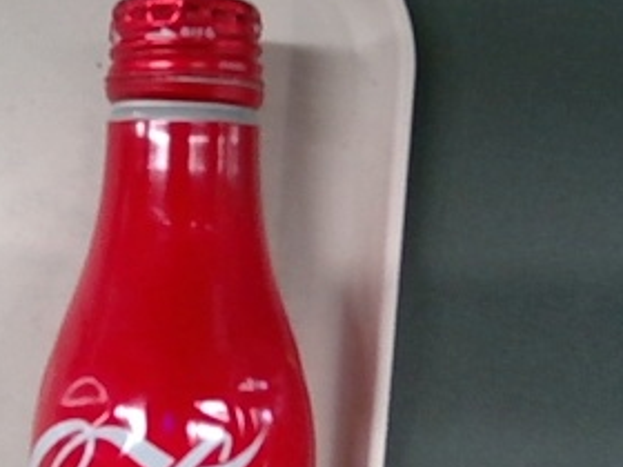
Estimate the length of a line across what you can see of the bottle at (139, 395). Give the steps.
Physical size ≈ 4.8 cm
Opposite edges: (41, 395), (308, 395)
Apparent size = 308 - 41 = 267 px
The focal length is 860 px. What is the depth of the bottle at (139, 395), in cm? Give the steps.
Depth = focal length * physical size / apparent size = 860 * 4.8 / 267 = 15.5 cm
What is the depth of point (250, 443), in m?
0.145
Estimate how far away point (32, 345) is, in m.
0.187
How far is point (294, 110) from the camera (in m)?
0.184
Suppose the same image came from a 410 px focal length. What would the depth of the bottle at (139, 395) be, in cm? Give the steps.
Depth = focal length * physical size / apparent size = 410 * 4.8 / 267 = 7.4 cm
